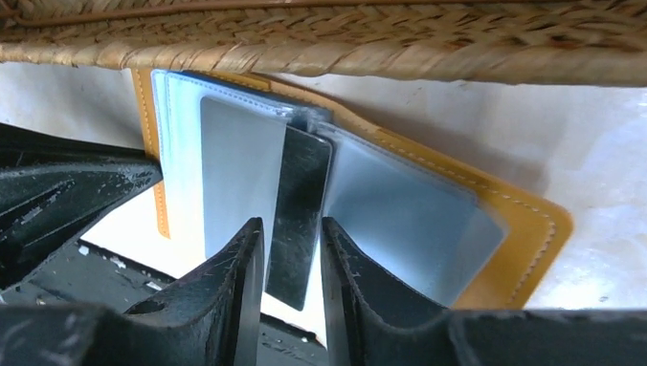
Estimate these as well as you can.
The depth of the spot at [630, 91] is 0.105 m.
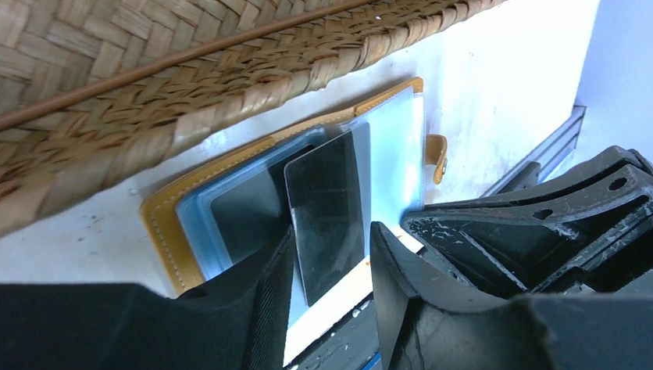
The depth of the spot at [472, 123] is 0.271 m.
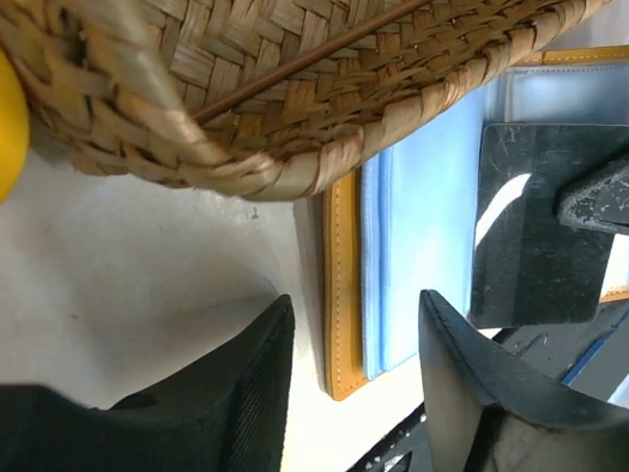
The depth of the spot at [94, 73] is 0.065 m.
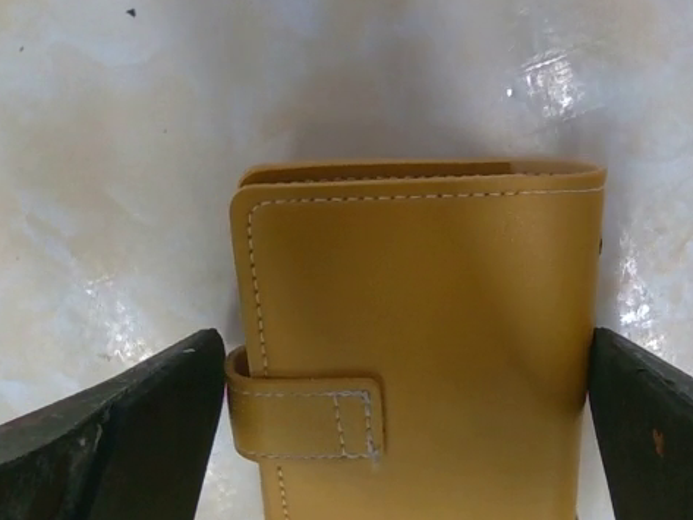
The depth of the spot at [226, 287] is 0.157 m.
